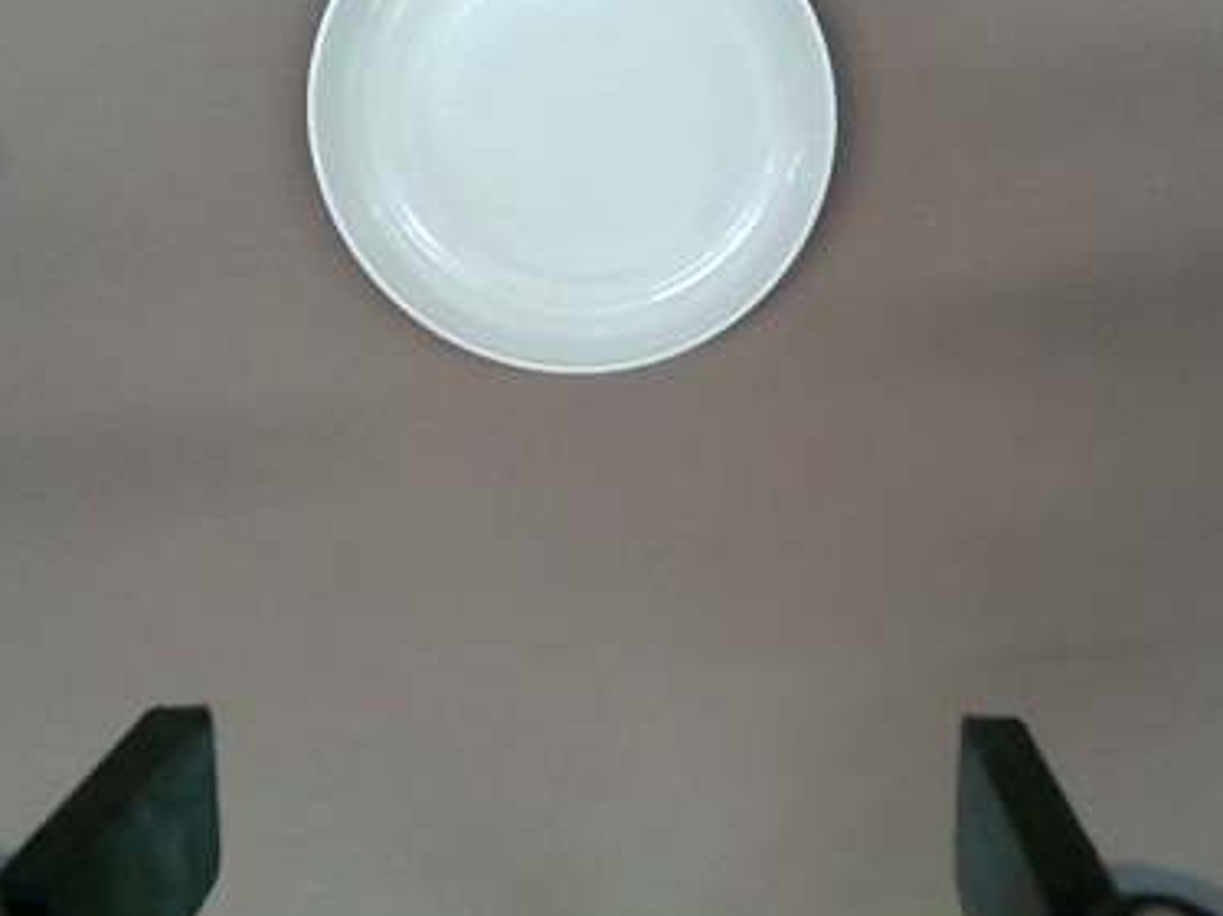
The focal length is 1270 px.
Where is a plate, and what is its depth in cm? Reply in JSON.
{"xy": [577, 73], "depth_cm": 48.7}
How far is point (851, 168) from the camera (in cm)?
50.3
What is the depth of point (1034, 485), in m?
0.549
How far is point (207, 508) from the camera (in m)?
0.556
